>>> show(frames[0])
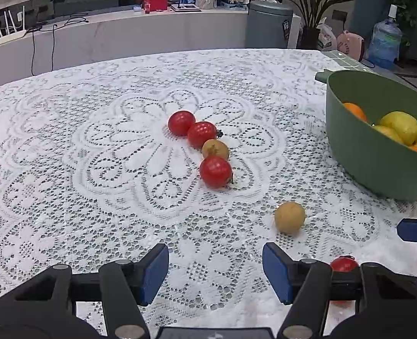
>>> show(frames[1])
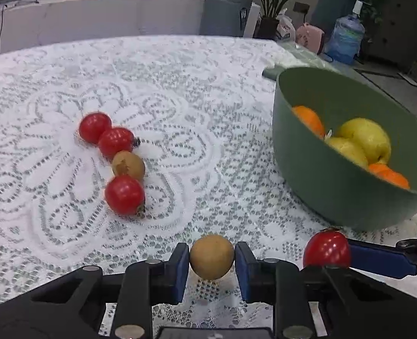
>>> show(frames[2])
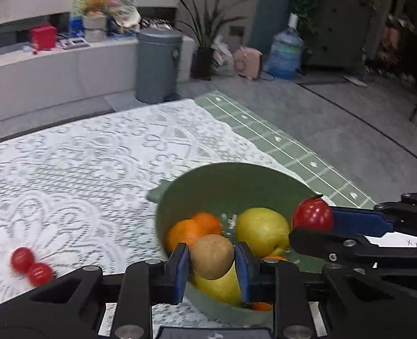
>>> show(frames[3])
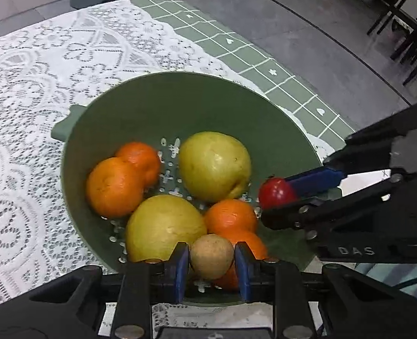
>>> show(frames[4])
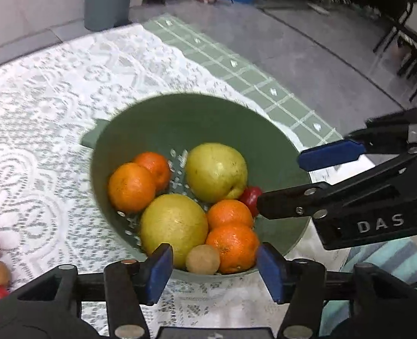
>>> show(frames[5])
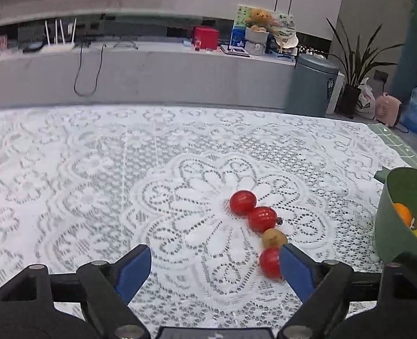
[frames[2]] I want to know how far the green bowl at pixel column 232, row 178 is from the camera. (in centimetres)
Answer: 35.5 cm from the camera.
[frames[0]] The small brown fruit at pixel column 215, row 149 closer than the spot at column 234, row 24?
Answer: Yep
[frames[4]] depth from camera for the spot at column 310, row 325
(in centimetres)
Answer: The spot at column 310, row 325 sits about 6.1 cm away.
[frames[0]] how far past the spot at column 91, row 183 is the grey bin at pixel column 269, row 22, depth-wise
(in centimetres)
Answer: About 113.0 cm.
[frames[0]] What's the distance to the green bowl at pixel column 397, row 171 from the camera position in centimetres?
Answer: Its depth is about 22.3 cm.
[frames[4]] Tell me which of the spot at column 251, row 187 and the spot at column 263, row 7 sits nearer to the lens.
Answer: The spot at column 251, row 187 is the nearer one.
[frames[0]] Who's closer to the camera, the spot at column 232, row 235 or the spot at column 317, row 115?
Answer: That's the spot at column 232, row 235.
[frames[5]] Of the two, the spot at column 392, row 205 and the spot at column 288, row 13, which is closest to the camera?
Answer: Closer: the spot at column 392, row 205
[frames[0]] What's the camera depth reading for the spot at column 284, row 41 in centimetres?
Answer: Approximately 148.2 cm.
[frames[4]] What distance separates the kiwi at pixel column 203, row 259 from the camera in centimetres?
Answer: That's 20.3 cm.
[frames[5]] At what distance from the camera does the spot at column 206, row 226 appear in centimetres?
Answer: Its depth is about 31.3 cm.
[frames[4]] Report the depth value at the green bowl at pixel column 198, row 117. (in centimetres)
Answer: It's about 31.5 cm away.
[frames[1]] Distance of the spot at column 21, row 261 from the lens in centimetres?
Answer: About 16.0 cm from the camera.
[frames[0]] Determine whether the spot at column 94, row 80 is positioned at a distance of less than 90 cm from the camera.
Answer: Yep
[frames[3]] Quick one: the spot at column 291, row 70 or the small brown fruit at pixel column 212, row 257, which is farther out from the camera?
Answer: The farther one is the spot at column 291, row 70.
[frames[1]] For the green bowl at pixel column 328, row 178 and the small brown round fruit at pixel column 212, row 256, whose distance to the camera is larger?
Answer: I think the green bowl.
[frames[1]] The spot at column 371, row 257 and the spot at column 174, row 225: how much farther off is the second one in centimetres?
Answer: Estimated 6.5 cm.
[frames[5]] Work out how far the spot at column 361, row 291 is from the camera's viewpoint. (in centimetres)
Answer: Estimated at 7.9 cm.
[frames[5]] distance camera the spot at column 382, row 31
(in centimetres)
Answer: Close to 178.4 cm.
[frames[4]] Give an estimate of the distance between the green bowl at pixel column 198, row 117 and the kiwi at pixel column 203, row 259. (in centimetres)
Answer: Around 16.7 cm, point to point.
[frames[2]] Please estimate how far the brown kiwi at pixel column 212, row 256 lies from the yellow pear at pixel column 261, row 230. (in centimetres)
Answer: Roughly 17.3 cm in a straight line.
